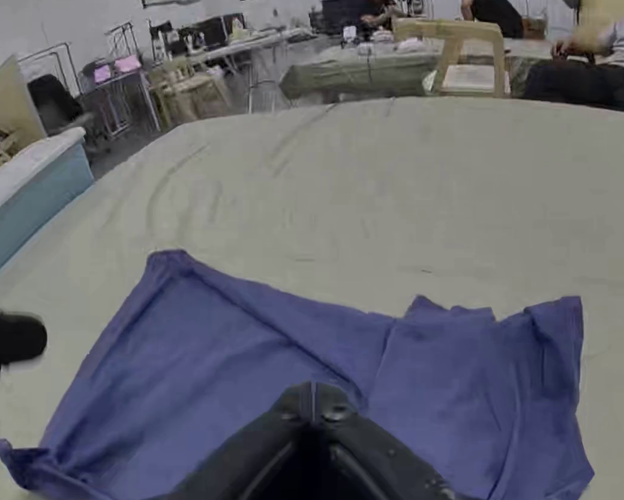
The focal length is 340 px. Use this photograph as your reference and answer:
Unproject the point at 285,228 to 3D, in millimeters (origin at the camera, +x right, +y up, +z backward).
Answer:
(-38, 31, -492)

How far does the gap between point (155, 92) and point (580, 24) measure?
4.18 metres

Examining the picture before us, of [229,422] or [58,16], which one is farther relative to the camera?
[58,16]

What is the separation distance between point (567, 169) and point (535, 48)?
1.92 m

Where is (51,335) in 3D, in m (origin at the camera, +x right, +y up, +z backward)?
(-0.383, -0.128, -0.398)

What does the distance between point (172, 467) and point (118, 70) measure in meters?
3.93

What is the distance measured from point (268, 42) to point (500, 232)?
1575 millimetres

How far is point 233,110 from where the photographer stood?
347.1cm

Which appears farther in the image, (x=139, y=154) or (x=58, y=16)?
(x=58, y=16)

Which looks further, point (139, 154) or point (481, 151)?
point (139, 154)

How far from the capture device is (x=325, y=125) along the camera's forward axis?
0.83 m

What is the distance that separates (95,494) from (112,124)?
4.88 m

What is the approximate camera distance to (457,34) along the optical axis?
3.228 feet

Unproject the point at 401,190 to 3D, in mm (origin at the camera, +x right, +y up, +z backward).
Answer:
(141, 93, -516)

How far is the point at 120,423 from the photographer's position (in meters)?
0.28

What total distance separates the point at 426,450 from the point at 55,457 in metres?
0.34

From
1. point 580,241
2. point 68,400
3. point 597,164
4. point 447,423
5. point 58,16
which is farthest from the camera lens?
point 58,16

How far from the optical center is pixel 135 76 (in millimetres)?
3030

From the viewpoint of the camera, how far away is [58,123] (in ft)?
9.03

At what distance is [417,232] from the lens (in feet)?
1.41

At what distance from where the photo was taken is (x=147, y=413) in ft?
0.94

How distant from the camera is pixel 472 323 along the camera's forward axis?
0.29 meters

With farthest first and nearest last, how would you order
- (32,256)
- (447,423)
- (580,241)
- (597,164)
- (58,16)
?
(58,16) → (32,256) → (597,164) → (580,241) → (447,423)
